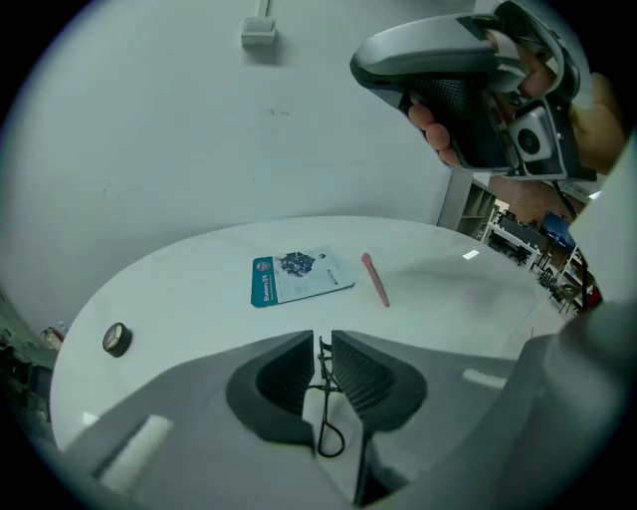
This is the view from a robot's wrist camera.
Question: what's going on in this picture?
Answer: a gripper is pointed at a rounded tabletop with a flat printed packet, a thin stick-like item and a small round object on it, while someone's hand holds another device at the upper right.

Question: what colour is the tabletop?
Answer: it's white.

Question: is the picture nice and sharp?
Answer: not really, it's a bit soft and the corners are dark from the wide lens.

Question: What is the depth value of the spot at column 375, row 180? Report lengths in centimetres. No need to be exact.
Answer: 51 cm

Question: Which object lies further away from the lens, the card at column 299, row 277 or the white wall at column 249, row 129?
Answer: the white wall

